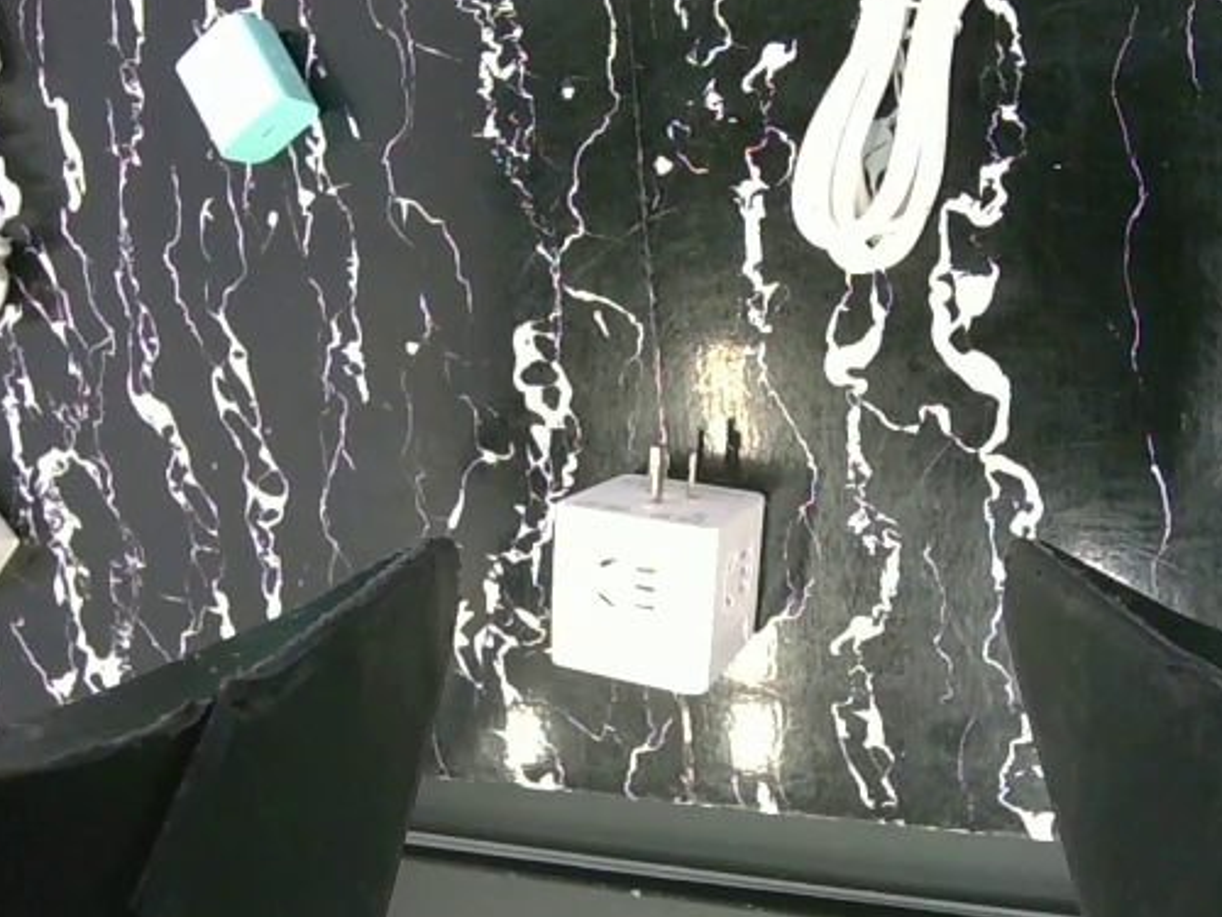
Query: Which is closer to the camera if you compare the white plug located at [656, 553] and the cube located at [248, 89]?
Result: the white plug
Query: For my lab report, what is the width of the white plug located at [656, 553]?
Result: roughly 7.5 centimetres
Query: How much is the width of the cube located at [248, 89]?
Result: 4.4 centimetres or so.
